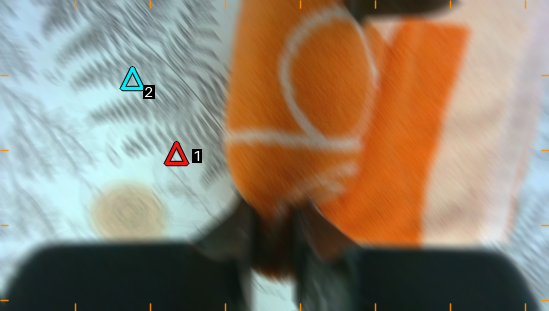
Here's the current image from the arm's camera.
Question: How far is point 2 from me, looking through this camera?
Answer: 14.2 cm.

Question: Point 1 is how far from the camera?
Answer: 15.5 cm.

